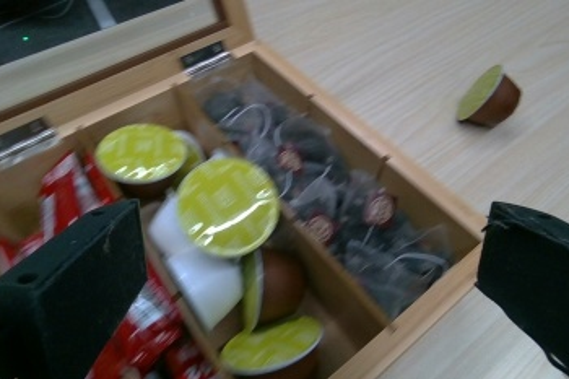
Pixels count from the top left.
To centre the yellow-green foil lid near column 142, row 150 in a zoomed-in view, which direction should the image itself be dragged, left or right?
right

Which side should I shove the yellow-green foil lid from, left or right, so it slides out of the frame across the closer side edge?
right

